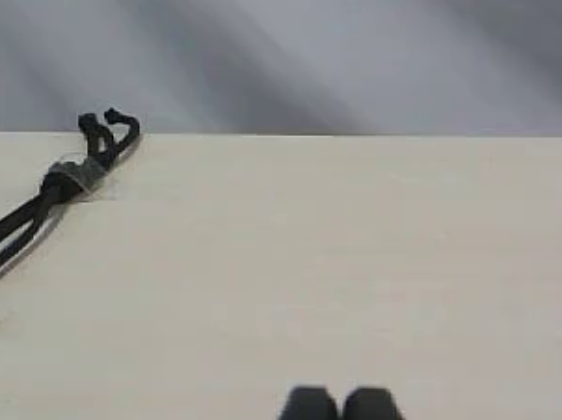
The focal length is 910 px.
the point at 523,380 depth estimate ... 17 in
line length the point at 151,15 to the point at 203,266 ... 23 in
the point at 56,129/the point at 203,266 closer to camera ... the point at 203,266
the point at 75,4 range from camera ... 43 in
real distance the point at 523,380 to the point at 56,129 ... 34 in
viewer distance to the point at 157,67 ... 43 in
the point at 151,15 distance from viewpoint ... 42 in
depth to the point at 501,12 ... 38 in
